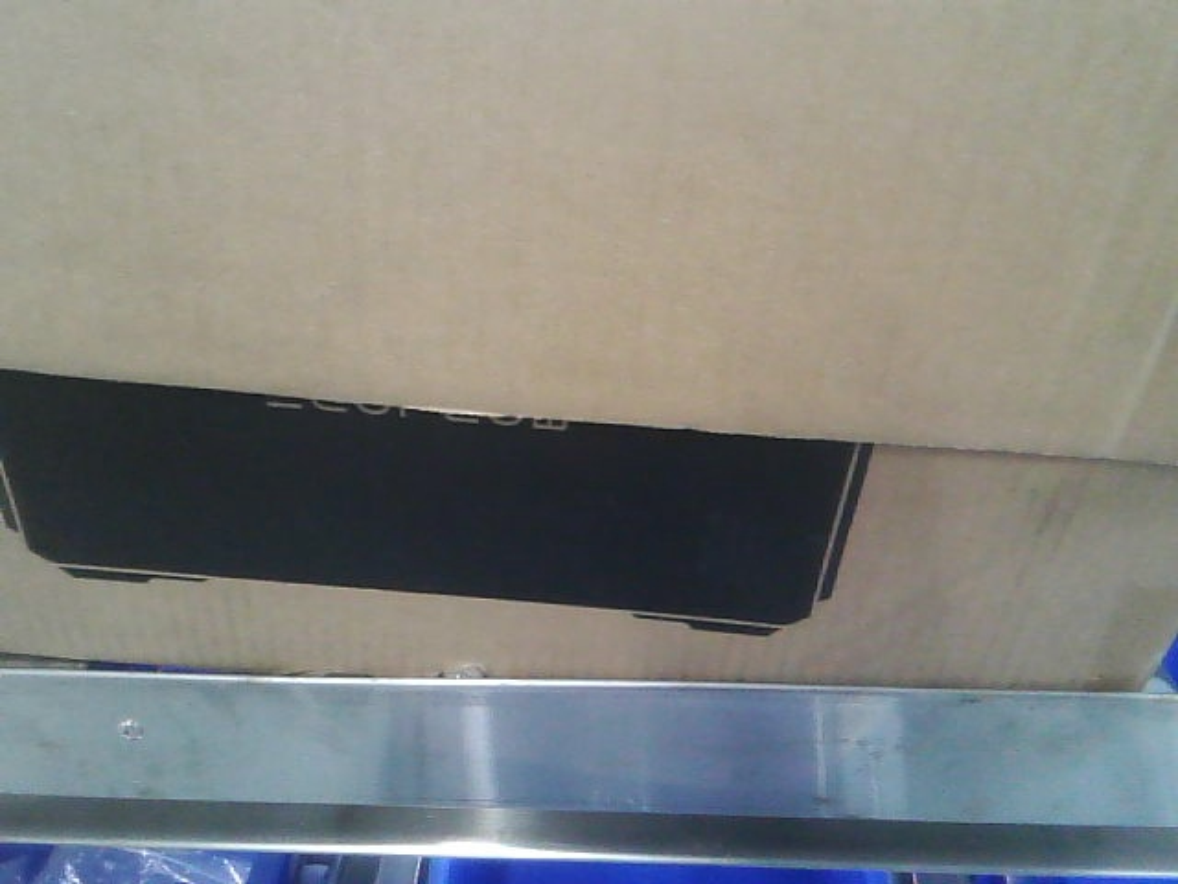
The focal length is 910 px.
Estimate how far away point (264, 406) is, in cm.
25.3
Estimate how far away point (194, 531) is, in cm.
27.7
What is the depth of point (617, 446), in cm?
25.4
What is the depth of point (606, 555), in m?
0.275
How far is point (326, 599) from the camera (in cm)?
28.8
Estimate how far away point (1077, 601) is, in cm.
27.6
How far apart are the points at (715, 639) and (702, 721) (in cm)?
3.3
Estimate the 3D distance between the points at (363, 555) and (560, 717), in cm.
8.7
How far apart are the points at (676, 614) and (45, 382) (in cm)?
19.5
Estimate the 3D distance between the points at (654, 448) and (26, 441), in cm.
18.1
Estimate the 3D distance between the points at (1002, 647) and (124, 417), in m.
0.272
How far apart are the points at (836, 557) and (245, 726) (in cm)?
20.9
